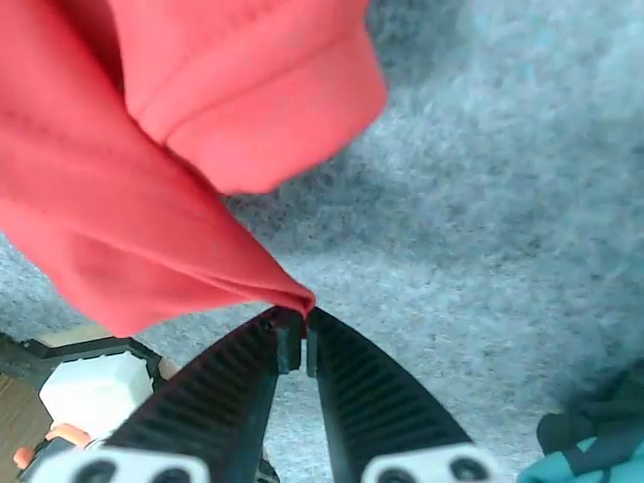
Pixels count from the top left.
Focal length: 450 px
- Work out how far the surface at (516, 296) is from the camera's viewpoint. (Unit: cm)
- It's roughly 14.2 centimetres from the lens.
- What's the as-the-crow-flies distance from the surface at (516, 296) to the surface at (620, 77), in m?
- Estimated: 0.068 metres.
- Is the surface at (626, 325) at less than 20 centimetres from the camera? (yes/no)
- Yes.
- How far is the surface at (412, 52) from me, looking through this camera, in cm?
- It's about 10.4 centimetres away.
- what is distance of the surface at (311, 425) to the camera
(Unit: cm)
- The surface at (311, 425) sits about 21.3 centimetres away.
